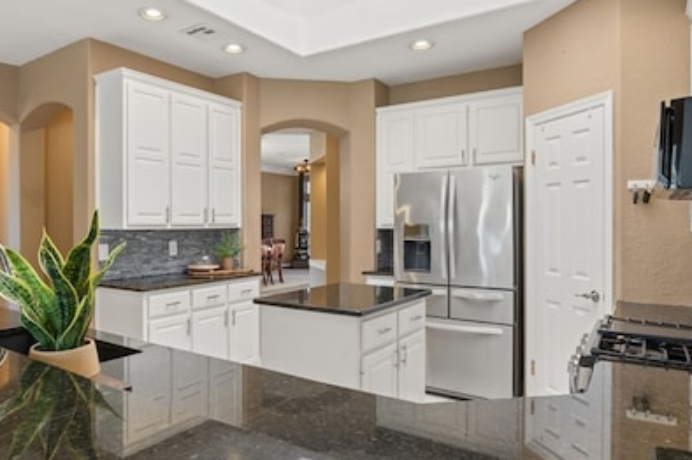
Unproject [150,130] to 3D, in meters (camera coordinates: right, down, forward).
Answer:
(-1.51, -0.76, 3.84)

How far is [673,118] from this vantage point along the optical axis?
1.85m

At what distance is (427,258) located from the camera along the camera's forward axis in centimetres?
424

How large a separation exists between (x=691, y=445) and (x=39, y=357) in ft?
4.37

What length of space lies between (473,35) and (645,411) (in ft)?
11.0

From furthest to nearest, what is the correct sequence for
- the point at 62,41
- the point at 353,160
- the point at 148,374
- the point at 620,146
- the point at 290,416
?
the point at 353,160 > the point at 62,41 > the point at 620,146 > the point at 148,374 > the point at 290,416

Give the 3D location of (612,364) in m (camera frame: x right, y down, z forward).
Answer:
(0.74, 0.38, 1.61)

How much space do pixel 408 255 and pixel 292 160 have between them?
860cm

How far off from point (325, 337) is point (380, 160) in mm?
2609

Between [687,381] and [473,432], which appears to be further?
[687,381]

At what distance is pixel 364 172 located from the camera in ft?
16.6

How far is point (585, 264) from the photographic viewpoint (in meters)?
3.33

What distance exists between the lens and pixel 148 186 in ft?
12.6

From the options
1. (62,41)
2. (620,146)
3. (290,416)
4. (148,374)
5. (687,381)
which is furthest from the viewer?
(62,41)

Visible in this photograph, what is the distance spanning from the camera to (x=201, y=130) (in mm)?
4314

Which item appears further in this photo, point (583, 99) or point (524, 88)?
point (524, 88)

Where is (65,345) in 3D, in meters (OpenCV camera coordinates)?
(-0.69, 0.29, 1.21)

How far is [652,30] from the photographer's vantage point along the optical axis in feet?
9.93

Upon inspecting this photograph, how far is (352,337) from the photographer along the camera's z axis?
263 centimetres

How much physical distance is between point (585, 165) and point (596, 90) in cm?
44

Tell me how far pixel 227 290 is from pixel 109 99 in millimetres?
1752

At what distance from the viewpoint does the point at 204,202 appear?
438 cm

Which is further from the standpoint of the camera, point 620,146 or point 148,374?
point 620,146
